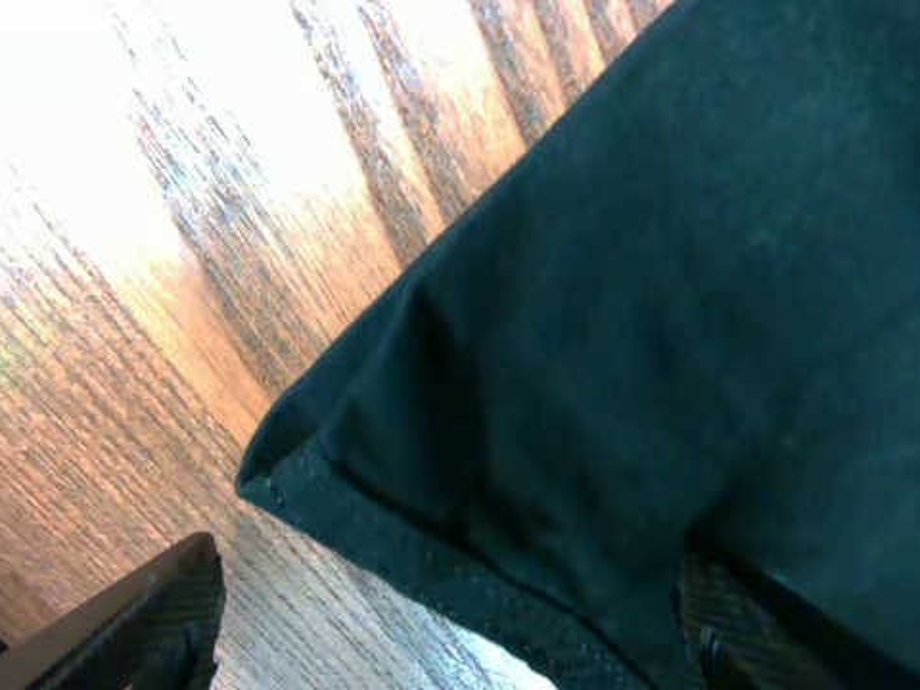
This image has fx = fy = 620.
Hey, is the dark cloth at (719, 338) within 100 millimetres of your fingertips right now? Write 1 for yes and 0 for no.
1
